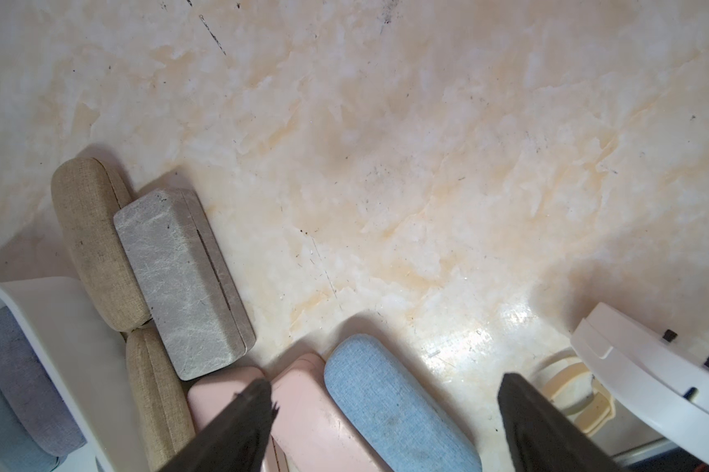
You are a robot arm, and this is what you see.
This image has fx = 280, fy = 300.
[request] left or right of the jaws: the grey fabric case at pixel (187, 285)
Answer in a sentence.
[reply] I'd say left.
[request] How far away along the pointing direction is the grey fabric case at pixel (187, 285) from the gripper fingertips? Tell me briefly.
[reply] 146 millimetres more.
[request] If you want to line up with the pink case at pixel (338, 464), is it a left or a right move? Tell me briefly.
[reply] Going by the photo, left.
[request] How far must the end effector move forward until its tips are level with the pink case at pixel (338, 464)? Tell me briefly.
[reply] Around 77 millimetres forward.
